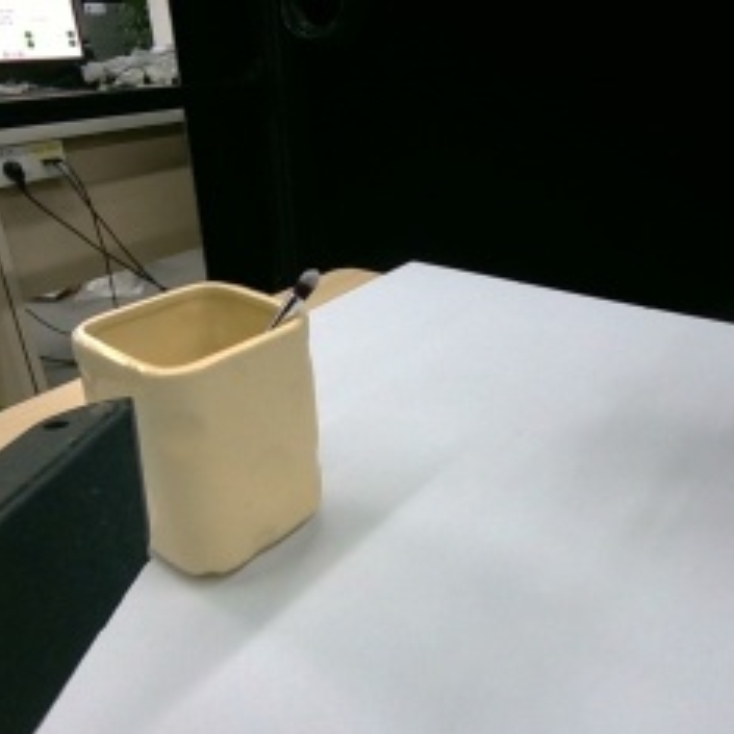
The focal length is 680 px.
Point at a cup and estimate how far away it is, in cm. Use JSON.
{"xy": [201, 423], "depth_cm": 26.6}
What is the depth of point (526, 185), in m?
1.260
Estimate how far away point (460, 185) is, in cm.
132.7
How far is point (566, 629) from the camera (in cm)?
28.2
